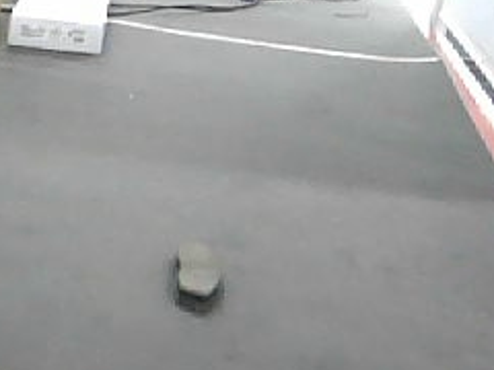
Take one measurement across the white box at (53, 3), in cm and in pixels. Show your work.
Actual size ≈ 13.3 cm
Endpoints: (20, 0), (106, 10)
Size in the image = √((106 - 20)² + (10 - 0)²) = 87 px
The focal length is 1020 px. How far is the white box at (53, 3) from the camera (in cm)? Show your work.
Distance = focal length × actual size / size in the image = 1020 × 13.3 / 87 = 155.9 cm
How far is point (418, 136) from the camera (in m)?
1.290
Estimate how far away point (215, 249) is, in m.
0.878
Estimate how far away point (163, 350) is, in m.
0.706
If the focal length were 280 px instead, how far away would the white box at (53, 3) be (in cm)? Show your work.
Distance = focal length × actual size / size in the image = 280 × 13.3 / 87 = 42.8 cm
